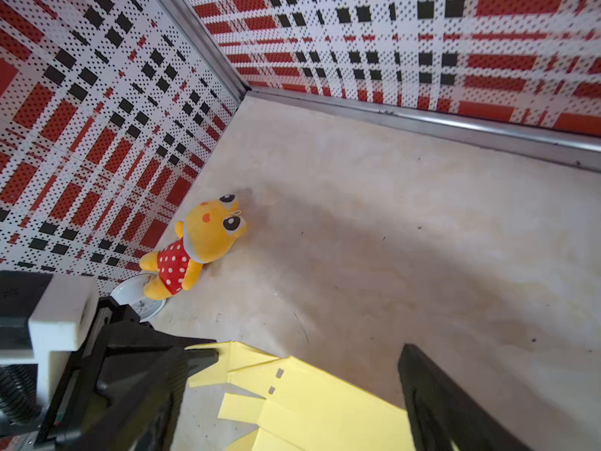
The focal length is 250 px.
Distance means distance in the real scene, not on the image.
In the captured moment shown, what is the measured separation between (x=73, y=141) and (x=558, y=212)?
0.723 metres

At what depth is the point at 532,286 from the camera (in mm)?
290

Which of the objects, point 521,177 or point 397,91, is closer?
point 521,177

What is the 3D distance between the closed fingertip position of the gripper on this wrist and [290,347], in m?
0.302

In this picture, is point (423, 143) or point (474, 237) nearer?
point (474, 237)

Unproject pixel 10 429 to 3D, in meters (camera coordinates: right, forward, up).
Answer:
(-0.202, 0.170, -0.132)

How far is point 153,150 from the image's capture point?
1.783ft

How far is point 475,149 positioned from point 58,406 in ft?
1.615

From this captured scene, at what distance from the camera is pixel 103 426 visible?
0.060m

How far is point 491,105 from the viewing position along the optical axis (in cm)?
37.2

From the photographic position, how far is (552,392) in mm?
260

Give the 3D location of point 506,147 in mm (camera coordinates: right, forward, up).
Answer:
(274, 349, 98)

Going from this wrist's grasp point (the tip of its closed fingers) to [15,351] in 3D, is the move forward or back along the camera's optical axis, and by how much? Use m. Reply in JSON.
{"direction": "forward", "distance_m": 0.034}

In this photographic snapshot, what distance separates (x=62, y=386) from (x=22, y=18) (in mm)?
477

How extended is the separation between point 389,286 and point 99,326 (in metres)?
0.318

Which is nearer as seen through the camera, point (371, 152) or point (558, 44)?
point (558, 44)

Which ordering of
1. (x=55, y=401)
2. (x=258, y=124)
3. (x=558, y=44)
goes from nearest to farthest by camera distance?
(x=55, y=401)
(x=558, y=44)
(x=258, y=124)

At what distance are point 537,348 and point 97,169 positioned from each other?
2.322 feet

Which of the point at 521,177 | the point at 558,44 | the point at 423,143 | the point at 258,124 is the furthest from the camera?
the point at 258,124

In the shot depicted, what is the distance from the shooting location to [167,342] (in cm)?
20.2

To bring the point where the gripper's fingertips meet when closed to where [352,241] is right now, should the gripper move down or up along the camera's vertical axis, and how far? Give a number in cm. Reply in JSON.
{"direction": "up", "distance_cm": 2.6}

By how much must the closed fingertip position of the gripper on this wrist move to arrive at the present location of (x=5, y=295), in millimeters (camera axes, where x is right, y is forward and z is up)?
(-146, 28, 15)

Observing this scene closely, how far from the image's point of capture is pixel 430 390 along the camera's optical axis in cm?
7.8

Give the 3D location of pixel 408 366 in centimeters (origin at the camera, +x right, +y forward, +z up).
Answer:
(3.8, 9.2, -4.7)

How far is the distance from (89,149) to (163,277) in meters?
0.269

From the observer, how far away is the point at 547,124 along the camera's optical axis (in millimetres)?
350

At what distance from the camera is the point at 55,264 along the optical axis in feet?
1.564
